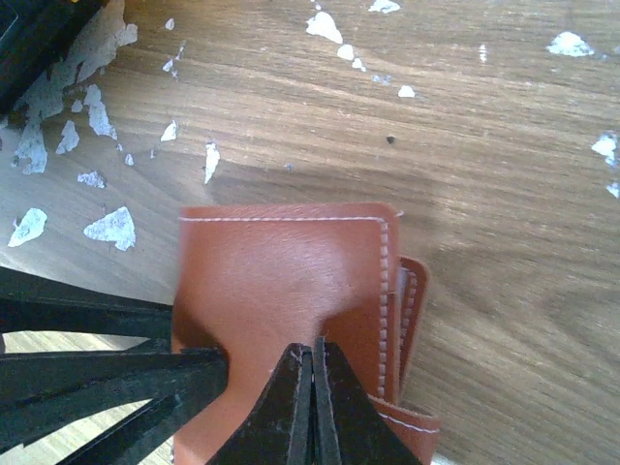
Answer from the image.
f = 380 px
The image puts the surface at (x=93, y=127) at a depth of 167 millimetres.
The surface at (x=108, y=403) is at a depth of 91 millimetres.
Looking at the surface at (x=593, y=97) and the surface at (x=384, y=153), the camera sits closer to the surface at (x=593, y=97).
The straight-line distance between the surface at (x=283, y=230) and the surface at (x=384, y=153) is 37 millimetres.
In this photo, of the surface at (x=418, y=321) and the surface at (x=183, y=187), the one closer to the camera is the surface at (x=418, y=321).
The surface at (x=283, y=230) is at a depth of 102 millimetres.
